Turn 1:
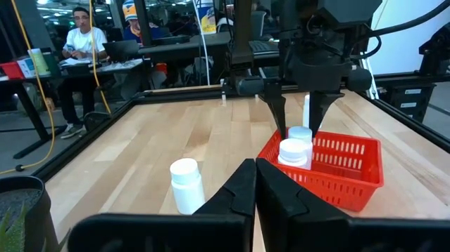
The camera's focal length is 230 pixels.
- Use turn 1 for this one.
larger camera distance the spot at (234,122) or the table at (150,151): The spot at (234,122)
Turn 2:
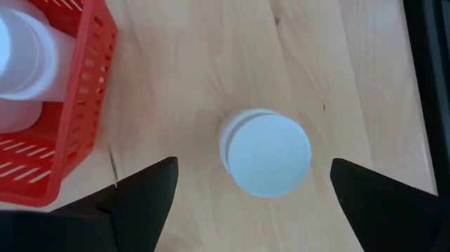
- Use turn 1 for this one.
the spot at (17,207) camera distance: 21.5 centimetres
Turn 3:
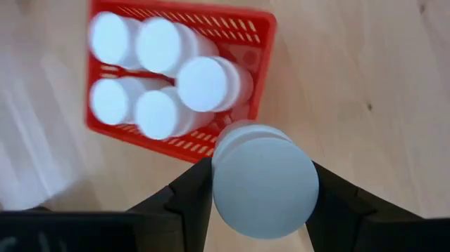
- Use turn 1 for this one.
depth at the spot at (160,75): 240.1 centimetres
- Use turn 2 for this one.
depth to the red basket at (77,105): 11.6 centimetres
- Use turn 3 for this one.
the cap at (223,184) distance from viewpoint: 8.0 centimetres
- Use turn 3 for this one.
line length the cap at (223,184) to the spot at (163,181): 20.5 centimetres
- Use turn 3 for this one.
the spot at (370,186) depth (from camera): 20.0 centimetres
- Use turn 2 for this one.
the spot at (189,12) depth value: 16.3 centimetres
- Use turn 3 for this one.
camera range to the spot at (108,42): 17.2 centimetres
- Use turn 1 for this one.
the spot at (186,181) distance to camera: 28.5 centimetres
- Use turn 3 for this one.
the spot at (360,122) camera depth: 19.5 centimetres
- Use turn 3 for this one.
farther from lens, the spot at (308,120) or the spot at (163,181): The spot at (163,181)
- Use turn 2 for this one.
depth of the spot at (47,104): 16.0 centimetres
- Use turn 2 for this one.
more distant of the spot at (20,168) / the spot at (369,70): The spot at (369,70)
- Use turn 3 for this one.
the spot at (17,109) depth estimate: 32.3 centimetres
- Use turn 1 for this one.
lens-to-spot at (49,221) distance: 23.9 centimetres
